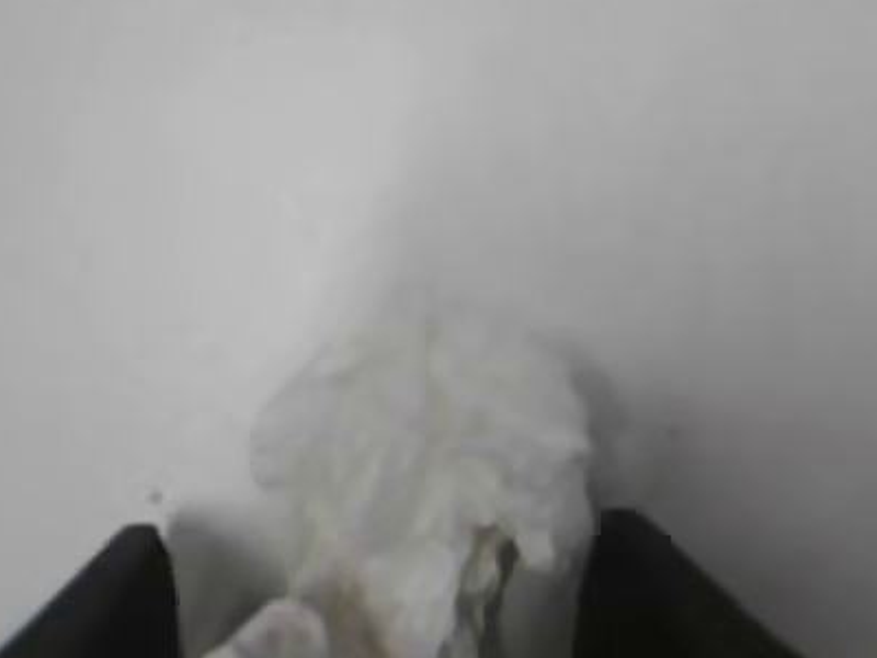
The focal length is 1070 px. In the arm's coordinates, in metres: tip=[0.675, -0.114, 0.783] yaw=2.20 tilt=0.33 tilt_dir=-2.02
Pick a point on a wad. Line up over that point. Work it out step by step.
Wad: pixel (422, 455)
Spot straight below the gripper: (384, 616)
Error right in the picture ≈ 0.005 m
Error up in the picture ≈ 0.021 m
Picture right, in the arm's axes = (cos(yaw), sin(yaw)) = (cos(2.20), sin(2.20)) = (-0.589, 0.808)
Picture up, in the arm's axes = (-sin(yaw), cos(yaw)) = (-0.808, -0.589)
Move = error right × picture right + error up × picture up = 0.005 × (-0.589, 0.808) + 0.021 × (-0.808, -0.589) = (-0.020, -0.008) m
Target = tip + move = (0.675, -0.114) + (-0.020, -0.008) = (0.655, -0.122) m
Length of the move = √((-0.020)² + (-0.008)²) = 0.022 m
Lined up to begin with (within 0.02 m)? 0.022 ≥ 0.02, so no
